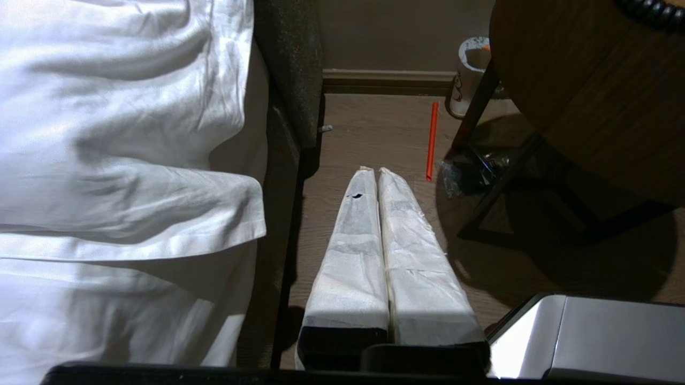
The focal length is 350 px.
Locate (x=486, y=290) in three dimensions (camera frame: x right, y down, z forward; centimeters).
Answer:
(30.4, 19.4, 73.3)

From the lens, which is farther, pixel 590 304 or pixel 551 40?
pixel 590 304

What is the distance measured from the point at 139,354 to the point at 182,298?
5.1 cm

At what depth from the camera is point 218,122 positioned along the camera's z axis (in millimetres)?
277

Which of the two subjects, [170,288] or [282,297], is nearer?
[170,288]

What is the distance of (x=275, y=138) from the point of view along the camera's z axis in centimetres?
54.9

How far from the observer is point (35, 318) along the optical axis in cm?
19.8

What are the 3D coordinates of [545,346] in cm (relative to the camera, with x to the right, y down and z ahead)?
(27.9, 20.3, 47.6)

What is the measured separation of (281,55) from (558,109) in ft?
1.152

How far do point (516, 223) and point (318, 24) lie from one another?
0.624m

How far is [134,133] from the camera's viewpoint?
0.719 feet

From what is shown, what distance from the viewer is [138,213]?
22.0 cm

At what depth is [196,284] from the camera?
0.311 meters

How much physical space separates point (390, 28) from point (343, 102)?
0.247 meters

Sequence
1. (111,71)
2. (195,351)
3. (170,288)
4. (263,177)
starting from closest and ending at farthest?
1. (111,71)
2. (170,288)
3. (195,351)
4. (263,177)

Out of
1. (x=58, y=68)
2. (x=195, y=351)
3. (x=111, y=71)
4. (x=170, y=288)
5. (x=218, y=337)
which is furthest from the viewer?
(x=218, y=337)

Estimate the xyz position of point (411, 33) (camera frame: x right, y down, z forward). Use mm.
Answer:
(151, -367, 765)

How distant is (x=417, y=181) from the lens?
83.9cm

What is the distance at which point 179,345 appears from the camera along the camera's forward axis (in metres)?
0.296

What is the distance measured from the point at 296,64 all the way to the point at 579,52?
39.6 centimetres

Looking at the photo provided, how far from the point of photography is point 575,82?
0.951 ft

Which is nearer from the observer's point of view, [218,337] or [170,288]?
[170,288]

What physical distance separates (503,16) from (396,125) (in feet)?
1.781
